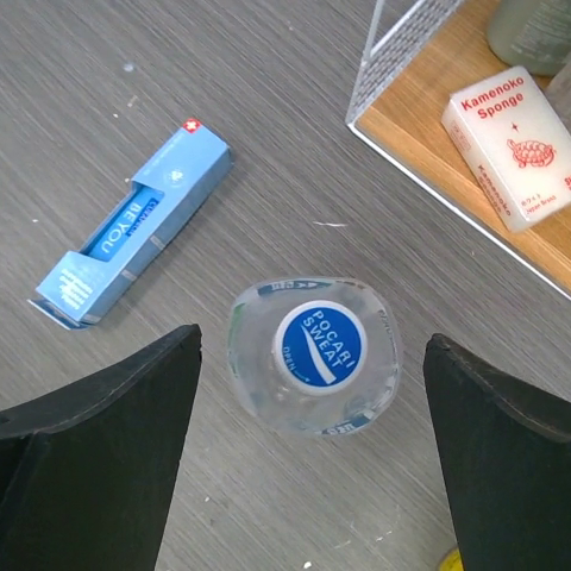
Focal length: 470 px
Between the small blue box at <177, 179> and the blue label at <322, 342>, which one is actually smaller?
the blue label
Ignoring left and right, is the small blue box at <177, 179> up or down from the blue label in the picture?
up
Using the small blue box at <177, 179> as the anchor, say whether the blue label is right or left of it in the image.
right
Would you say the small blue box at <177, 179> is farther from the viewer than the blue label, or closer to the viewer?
farther
